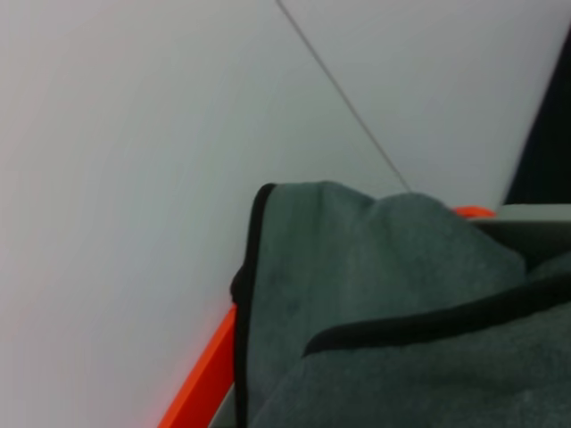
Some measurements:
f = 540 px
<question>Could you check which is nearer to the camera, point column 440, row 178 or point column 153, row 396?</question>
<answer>point column 153, row 396</answer>
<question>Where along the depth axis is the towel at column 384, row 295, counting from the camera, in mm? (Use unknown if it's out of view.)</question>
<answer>~224mm</answer>
